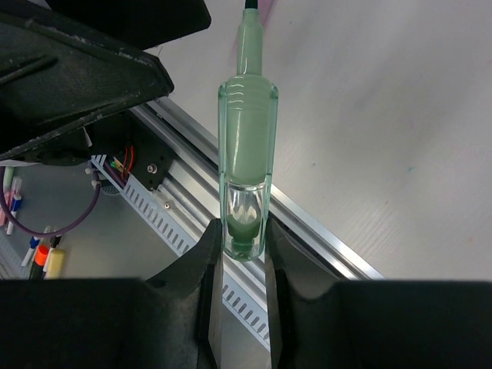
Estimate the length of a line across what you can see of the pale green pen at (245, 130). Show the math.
Physical size ~ 2.6 cm
Opposite edges: (218, 130), (275, 130)
Size in pixels = 275 - 218 = 57 px
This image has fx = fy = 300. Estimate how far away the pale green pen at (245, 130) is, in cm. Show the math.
Depth = focal length * physical size / size in pixels = 300 * 2.6 / 57 = 13.7 cm
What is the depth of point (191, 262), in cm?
9.1
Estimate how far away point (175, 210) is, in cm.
41.4
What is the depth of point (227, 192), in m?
0.136
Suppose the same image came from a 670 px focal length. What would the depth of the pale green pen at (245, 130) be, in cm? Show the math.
Depth = focal length * physical size / size in pixels = 670 * 2.6 / 57 = 30.6 cm
